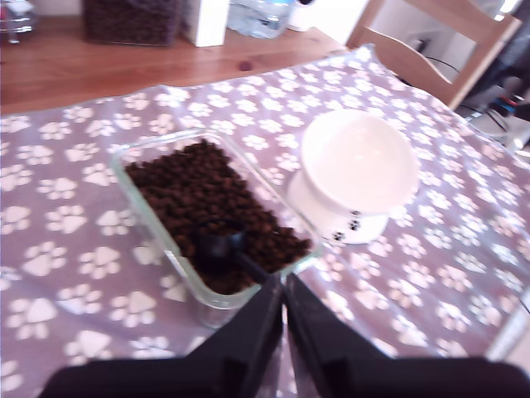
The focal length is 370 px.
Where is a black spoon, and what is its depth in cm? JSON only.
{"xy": [221, 244], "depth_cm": 29.9}
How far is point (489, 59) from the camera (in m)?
0.71
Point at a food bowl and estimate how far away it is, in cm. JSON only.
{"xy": [358, 174], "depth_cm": 42.5}
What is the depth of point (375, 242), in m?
0.42
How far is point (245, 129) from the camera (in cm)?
51.0
